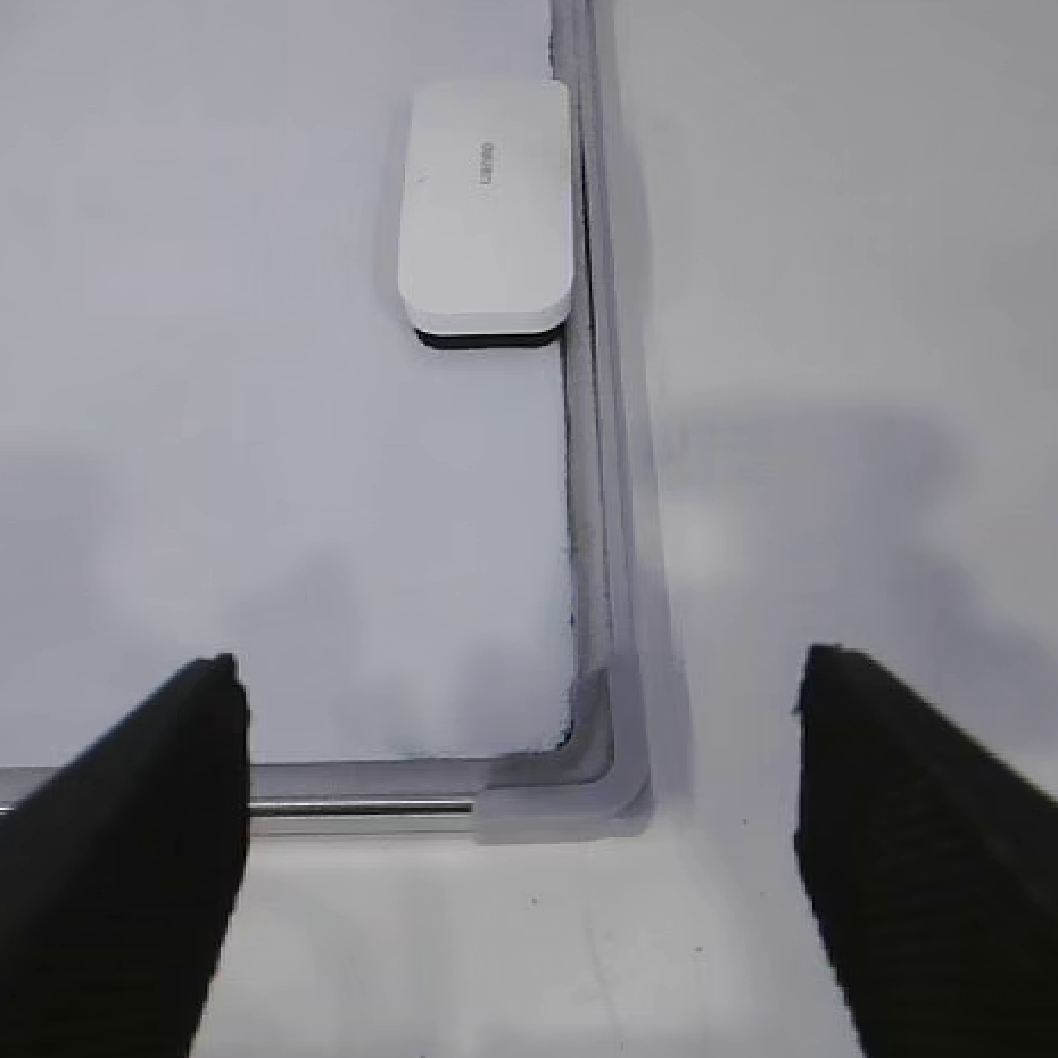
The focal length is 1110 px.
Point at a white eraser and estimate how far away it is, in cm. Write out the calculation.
Position in the image: (485, 253)
Opposite edges: (401, 213), (572, 213)
Apparent size = 572 − 401 = 171 px
Actual size ≈ 6.0 cm
Depth = focal length × actual size / apparent size = 1110 × 6.0 / 171 = 38.9 cm
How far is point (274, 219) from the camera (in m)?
0.440
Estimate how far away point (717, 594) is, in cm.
34.0
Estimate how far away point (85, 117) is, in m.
0.481
